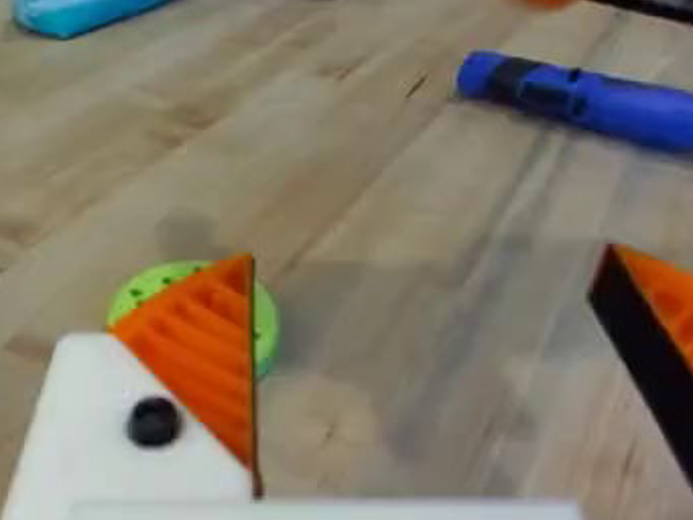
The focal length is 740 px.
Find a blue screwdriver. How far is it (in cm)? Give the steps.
Position in the image: (661, 116)
Edge pixels: (604, 132), (616, 79)
Size in pixels = √((616 − 604)² + (132 − 79)²) = 54 px
Physical size ≈ 4.2 cm
Distance = focal length × physical size / size in pixels = 740 × 4.2 / 54 = 57.6 cm
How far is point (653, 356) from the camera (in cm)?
14.6
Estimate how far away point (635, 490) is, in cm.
33.6
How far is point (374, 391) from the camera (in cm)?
37.2
